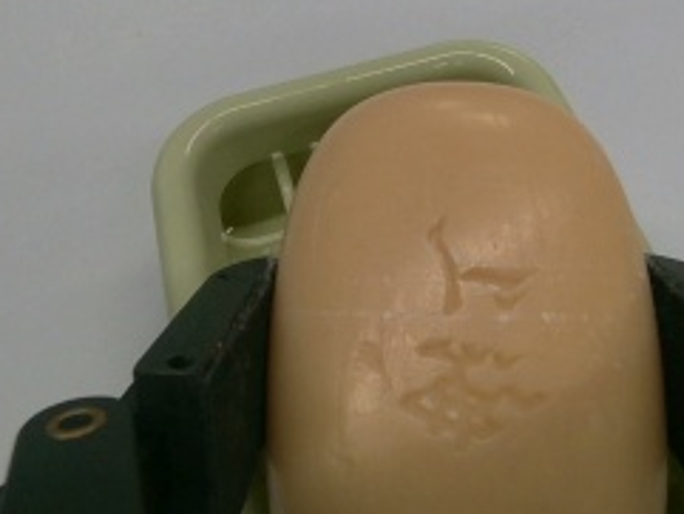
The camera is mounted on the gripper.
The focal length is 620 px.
Query: Kindly provide the distance between point <322, 86> and point <631, 92>. Answer in cm. Round it.
Result: 9
Query: What distance is point <415, 396> from the camera at? Answer in cm. Round it.
Result: 7
Query: How far back from the lens is point <674, 242>? Answer in cm. Round it.
Result: 14
Query: Is point <322, 86> nearer to the point the photo was taken from than point <188, 347>? Reply YES or NO.
Result: NO
